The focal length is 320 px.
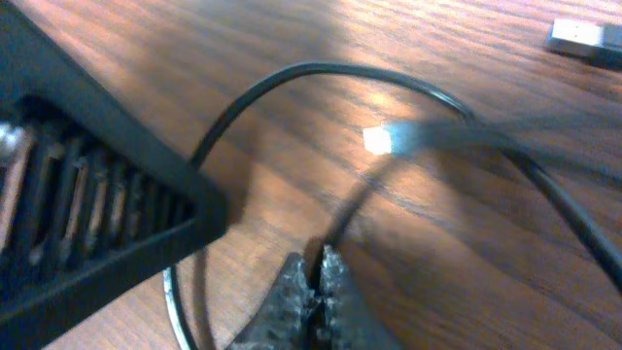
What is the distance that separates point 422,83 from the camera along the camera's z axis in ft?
0.381

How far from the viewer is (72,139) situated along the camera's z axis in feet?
0.193

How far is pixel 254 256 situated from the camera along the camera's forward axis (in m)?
0.106

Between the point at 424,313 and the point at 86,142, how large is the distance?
0.094 m

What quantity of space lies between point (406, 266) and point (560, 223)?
1.82 inches

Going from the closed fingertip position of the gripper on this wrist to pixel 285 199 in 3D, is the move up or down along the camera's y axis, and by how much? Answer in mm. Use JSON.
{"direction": "up", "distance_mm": 26}

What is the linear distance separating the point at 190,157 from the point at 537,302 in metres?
0.124

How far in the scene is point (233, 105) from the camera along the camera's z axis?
0.427ft

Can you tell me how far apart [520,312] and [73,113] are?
0.381 feet

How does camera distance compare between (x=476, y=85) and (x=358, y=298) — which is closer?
(x=358, y=298)

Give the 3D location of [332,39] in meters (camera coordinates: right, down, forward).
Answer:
(0.010, -0.056, 0.132)

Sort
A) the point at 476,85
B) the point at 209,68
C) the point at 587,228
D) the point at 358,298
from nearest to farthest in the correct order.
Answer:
1. the point at 358,298
2. the point at 587,228
3. the point at 476,85
4. the point at 209,68

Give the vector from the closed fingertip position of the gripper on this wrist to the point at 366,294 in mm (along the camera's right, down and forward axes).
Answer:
(18, 1, 0)

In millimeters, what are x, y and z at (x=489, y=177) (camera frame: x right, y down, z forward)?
(58, 1, 100)

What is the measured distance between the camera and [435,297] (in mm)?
91

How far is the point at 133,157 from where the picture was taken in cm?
7.1

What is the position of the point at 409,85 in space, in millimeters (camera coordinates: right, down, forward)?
(38, -33, 117)

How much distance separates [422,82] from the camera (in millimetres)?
116

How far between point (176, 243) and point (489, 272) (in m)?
0.088

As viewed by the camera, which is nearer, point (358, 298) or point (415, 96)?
point (358, 298)

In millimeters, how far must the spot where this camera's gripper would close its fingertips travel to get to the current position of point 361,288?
16

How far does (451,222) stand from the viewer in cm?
9.7

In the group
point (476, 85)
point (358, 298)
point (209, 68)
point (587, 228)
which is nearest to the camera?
point (358, 298)

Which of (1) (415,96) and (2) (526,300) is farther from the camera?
(1) (415,96)

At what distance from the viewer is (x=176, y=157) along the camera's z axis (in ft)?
0.273

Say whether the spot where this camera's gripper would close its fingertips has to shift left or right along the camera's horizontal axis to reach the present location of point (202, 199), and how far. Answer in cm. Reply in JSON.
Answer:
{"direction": "left", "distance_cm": 3.1}

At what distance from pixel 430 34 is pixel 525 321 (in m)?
0.103
